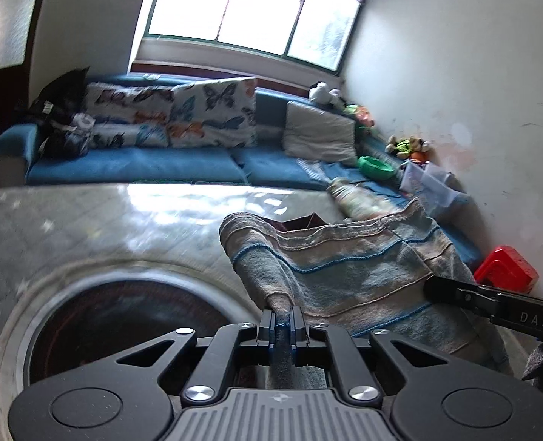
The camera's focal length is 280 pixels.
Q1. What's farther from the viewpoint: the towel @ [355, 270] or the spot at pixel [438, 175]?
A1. Probably the spot at pixel [438, 175].

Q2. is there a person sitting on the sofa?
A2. no, nobody's sitting there

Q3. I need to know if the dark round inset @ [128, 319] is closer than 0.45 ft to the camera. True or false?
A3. False.

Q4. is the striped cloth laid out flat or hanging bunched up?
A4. it's bunched up and draped by the gripper.

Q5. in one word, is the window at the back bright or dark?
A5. bright

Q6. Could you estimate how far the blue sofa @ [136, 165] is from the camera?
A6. Depth: 4.0 ft.

